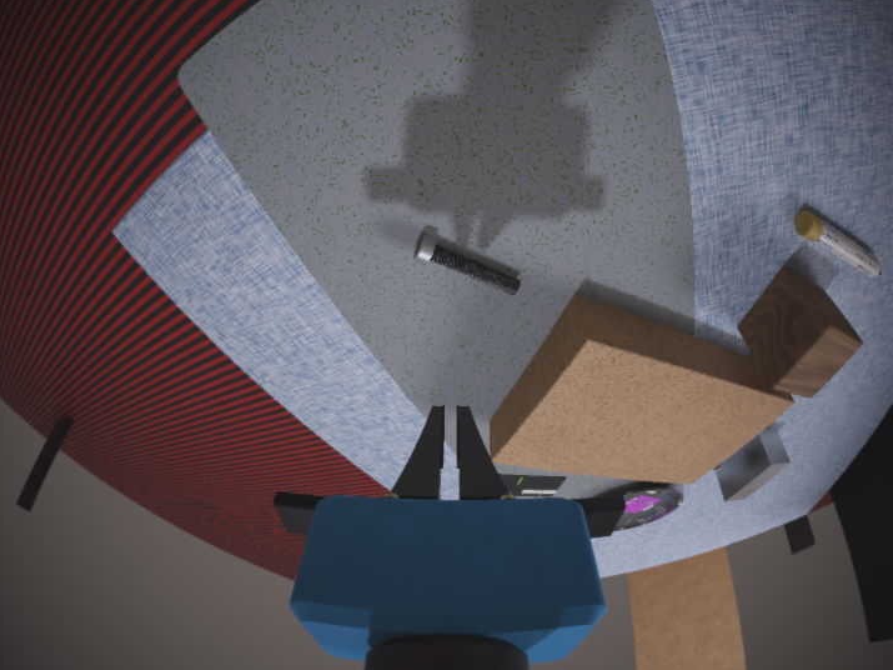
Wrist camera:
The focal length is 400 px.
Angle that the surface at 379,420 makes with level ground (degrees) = 0
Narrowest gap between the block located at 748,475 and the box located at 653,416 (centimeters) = 7.3
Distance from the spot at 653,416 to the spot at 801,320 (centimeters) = 12.3
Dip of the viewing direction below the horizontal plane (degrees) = 46
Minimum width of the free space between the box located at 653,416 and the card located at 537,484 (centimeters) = 7.6
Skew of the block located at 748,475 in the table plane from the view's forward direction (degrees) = 3
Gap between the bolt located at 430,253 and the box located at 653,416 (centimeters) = 3.7
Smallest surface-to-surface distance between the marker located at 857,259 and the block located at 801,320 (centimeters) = 2.6
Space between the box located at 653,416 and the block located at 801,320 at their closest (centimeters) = 2.0
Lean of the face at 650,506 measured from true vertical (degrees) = 88
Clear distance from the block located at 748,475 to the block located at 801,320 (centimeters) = 14.8
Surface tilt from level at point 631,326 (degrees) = 90
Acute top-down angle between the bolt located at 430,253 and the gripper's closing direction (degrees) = 25
